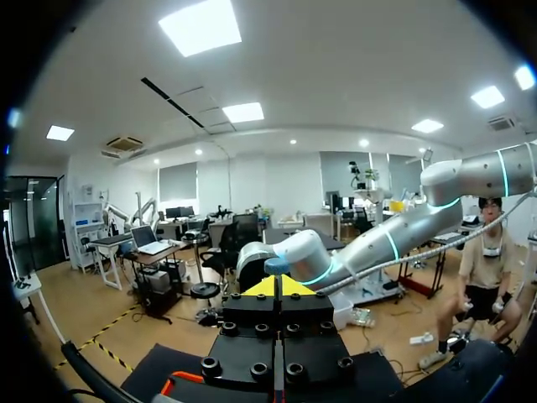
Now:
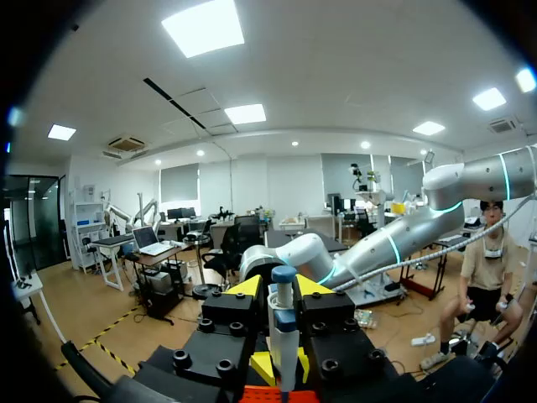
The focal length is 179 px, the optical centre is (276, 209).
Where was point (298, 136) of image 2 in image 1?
[296, 134]
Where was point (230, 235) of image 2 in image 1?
[228, 234]
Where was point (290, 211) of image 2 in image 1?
[289, 210]
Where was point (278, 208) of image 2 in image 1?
[277, 206]
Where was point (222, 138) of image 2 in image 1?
[220, 137]
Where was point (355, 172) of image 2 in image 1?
[353, 170]
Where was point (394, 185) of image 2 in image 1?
[393, 184]
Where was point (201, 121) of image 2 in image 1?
[199, 120]
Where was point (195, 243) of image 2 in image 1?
[194, 242]
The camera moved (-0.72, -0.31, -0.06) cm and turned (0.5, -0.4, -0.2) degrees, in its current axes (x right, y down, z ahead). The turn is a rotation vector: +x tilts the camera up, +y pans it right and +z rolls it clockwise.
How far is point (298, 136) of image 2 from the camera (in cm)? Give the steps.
Match in image 1: (296, 134)
Lens distortion: too large to triangulate
Depth ~ 345.5 cm
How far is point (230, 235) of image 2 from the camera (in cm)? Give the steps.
Match in image 1: (228, 234)
Lens distortion: small
Corrected for the turn = (228, 234) rotated by (-0.5, 0.4, 0.2) degrees = (229, 235)
Parallax in x = 229 - 230 = -1 px, too small to triangulate
Depth ~ 213.5 cm
